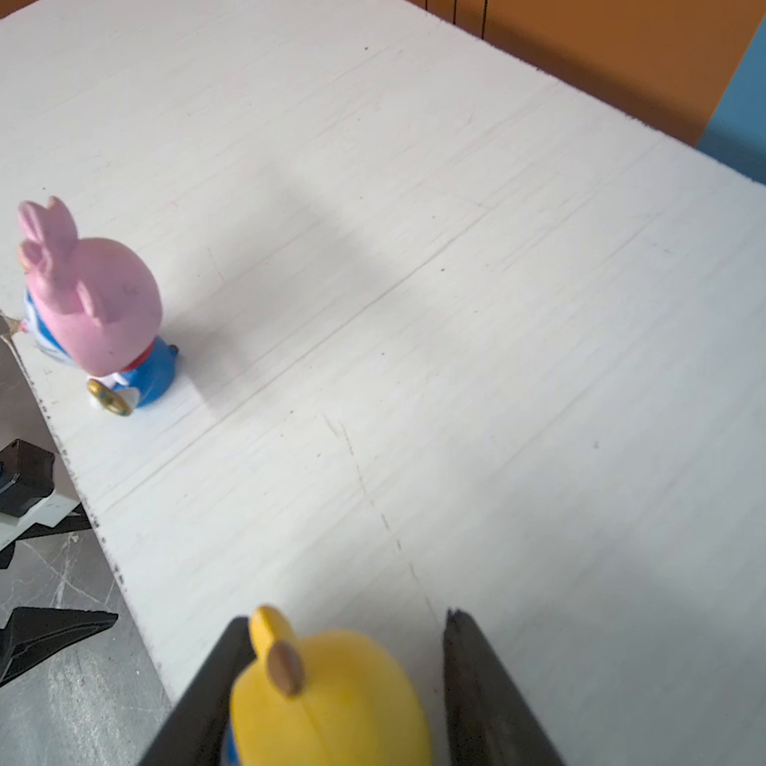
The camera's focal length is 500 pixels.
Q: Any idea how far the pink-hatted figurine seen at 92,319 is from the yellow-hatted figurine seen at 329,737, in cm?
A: 8 cm
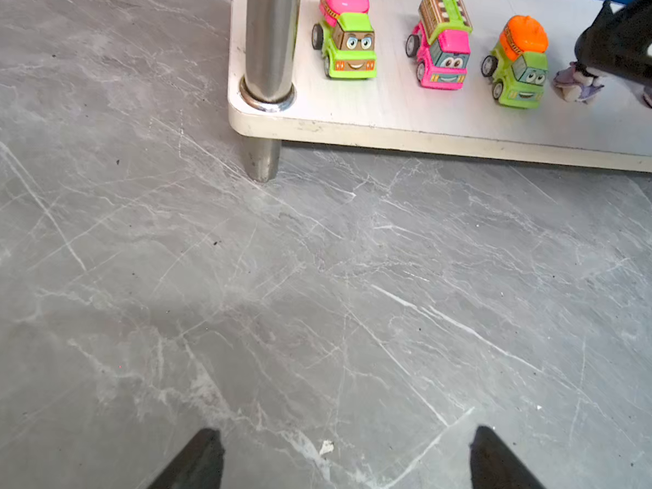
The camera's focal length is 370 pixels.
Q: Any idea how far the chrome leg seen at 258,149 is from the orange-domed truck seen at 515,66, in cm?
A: 17 cm
